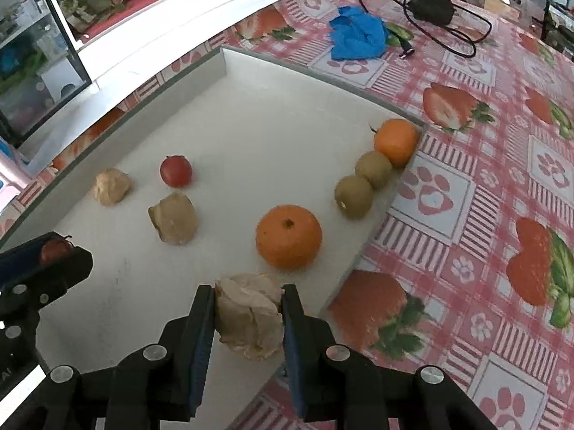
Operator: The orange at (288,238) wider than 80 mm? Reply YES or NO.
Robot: NO
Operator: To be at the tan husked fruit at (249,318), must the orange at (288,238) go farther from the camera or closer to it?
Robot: closer
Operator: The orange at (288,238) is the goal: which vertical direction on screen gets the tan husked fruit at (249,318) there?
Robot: up
